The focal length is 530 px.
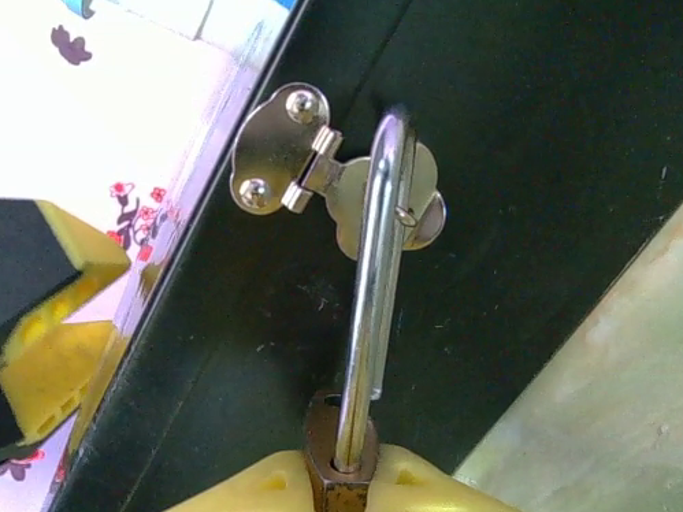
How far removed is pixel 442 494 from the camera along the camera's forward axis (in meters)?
0.07

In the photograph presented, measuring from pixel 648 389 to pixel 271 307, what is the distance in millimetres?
75

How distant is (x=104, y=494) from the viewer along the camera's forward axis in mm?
126

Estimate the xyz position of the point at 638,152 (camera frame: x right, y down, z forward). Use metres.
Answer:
(0.060, -0.021, 0.110)

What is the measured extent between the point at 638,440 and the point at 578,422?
0.01m

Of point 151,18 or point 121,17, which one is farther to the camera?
point 121,17

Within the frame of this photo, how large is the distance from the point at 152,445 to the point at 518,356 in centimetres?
8.8

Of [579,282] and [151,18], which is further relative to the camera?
[151,18]

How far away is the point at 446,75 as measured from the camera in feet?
0.33

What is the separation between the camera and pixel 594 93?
0.346ft

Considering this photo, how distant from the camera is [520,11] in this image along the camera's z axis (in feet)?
0.32

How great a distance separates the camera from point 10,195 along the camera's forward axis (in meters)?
0.63

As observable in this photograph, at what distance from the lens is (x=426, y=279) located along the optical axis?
11.5 centimetres

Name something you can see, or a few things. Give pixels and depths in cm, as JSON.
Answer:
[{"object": "dark tin", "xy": [529, 110], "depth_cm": 10.5}, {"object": "silver clasp", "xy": [297, 151], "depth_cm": 9.8}]

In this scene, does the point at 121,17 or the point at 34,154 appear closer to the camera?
the point at 121,17

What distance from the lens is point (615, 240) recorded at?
0.12 meters

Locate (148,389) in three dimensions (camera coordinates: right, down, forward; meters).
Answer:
(-0.044, 0.030, 0.118)

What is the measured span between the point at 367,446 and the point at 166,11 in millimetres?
304
